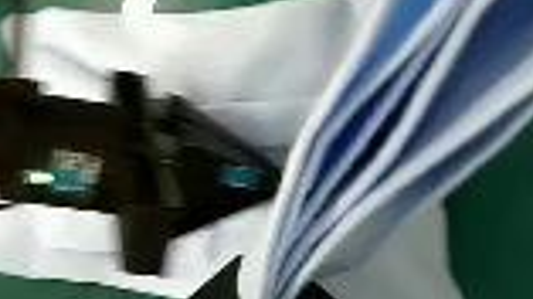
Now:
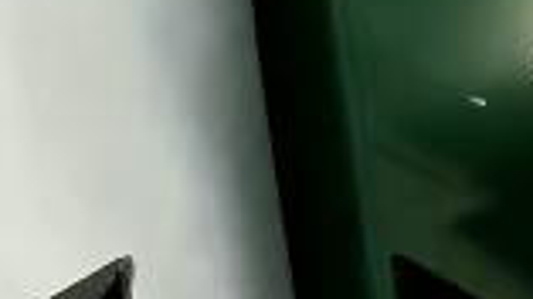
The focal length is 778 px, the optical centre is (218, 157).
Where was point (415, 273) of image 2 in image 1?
on the gripper
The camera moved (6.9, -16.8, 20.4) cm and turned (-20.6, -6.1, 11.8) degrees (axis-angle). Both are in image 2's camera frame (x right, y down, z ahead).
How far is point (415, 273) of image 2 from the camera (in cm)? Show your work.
Match in image 1: it moves with the camera, so can't triangulate
Estimated depth ≈ 15.3 cm
